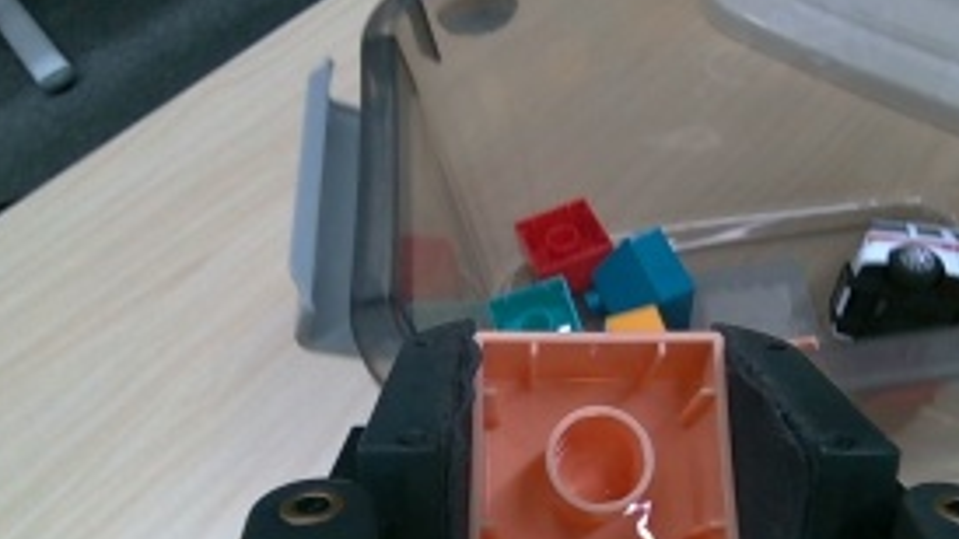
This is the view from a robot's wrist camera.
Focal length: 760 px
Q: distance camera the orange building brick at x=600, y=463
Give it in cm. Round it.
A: 10 cm or so.
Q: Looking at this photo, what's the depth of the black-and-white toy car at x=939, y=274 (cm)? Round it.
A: 25 cm.
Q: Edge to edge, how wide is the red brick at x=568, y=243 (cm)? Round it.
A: About 3 cm.
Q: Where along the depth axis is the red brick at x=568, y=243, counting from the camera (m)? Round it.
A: Depth: 0.31 m.
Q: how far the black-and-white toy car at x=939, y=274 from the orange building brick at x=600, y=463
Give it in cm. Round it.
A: Just about 20 cm.
